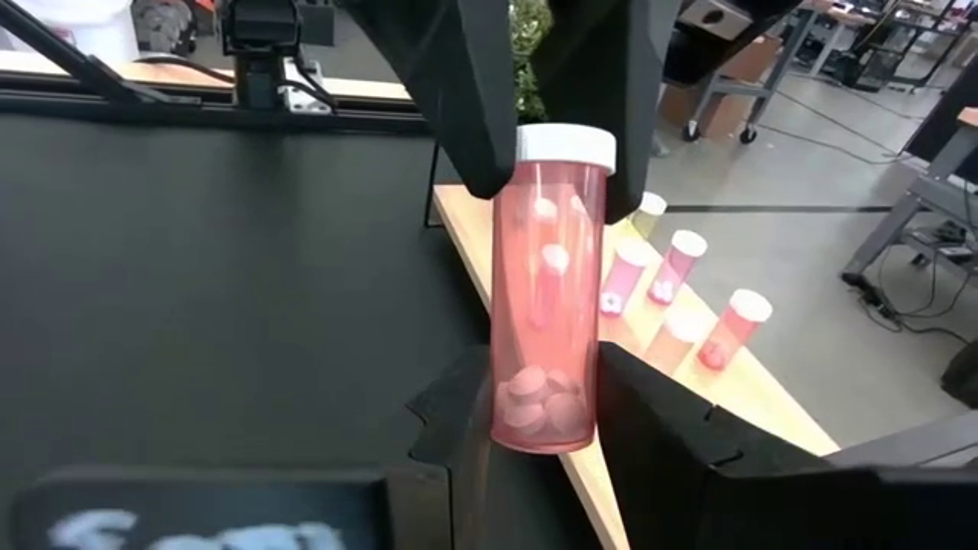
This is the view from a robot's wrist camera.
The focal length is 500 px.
Q: Estimate the pink medicine bottle's real width, not how big it looks in the image. (in centimeters) Round it. Spell it out.
A: Two centimetres.
Q: What is the maximum extent of the pink medicine bottle in centimeters? Round it. Spell it out.
A: Six centimetres.
